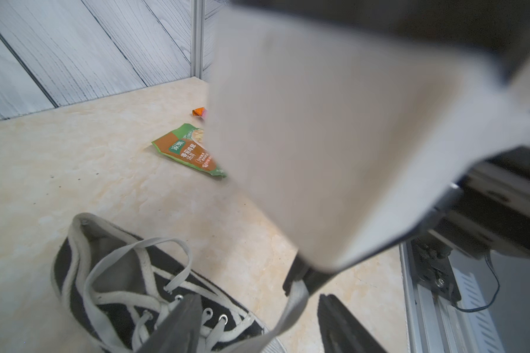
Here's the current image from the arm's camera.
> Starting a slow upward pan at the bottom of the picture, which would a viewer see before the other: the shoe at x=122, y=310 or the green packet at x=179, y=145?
the shoe
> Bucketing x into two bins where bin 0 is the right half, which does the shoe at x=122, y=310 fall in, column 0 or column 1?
column 1
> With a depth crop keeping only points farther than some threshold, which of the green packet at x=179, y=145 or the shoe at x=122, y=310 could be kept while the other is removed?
the green packet
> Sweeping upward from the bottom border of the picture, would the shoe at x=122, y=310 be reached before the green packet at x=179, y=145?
yes
